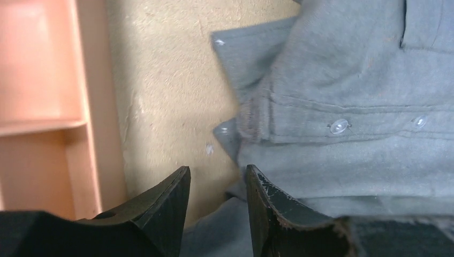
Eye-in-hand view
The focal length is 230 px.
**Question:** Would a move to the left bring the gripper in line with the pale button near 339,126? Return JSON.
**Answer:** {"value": false}

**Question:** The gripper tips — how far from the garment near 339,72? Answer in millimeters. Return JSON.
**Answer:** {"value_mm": 96}

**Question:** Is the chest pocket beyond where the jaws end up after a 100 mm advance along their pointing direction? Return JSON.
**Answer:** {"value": false}

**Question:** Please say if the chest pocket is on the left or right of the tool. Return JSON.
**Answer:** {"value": "right"}

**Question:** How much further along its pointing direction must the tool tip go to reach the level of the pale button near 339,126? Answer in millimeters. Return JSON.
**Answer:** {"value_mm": 19}

